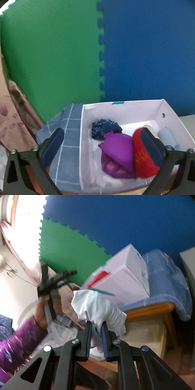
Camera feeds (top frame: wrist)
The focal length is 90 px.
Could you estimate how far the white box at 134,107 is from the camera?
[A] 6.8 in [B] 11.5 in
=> [B]
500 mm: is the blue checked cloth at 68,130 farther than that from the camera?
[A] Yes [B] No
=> [B]
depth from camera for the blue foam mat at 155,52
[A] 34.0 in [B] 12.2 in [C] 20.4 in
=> [B]
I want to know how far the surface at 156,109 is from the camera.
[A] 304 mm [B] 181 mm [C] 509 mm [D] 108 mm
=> [A]
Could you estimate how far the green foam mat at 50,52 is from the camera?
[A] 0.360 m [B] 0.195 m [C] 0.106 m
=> [A]
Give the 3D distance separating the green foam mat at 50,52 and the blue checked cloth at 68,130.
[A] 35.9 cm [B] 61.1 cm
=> [A]
